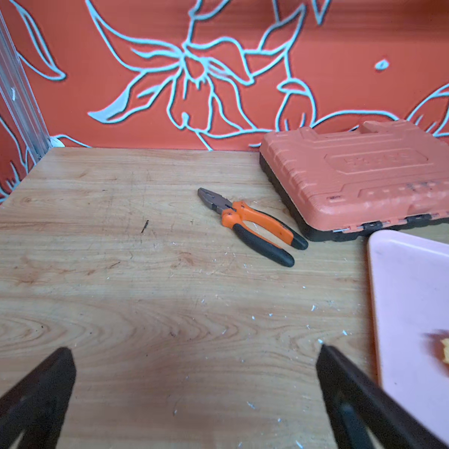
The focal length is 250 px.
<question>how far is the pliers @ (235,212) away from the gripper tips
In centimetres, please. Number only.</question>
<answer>25.4</answer>
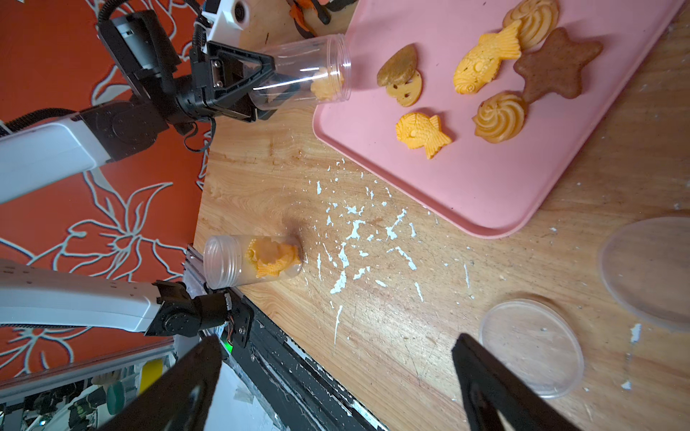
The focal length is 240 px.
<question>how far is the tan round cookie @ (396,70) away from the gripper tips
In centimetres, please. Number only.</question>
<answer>27.8</answer>
